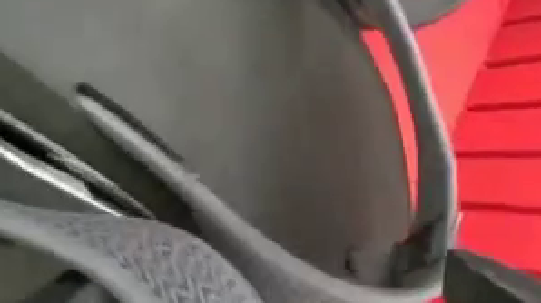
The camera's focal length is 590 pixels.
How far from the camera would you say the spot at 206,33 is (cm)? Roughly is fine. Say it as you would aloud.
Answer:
fourteen centimetres
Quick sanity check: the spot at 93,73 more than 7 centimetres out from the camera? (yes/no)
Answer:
yes
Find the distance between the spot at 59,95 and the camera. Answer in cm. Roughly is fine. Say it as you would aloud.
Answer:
eleven centimetres
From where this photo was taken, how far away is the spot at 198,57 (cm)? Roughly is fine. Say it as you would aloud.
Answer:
fourteen centimetres
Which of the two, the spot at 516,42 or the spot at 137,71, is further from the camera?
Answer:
the spot at 516,42
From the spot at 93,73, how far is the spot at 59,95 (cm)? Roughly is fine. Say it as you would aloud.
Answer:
one centimetre
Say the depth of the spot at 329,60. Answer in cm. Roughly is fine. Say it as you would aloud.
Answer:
seventeen centimetres
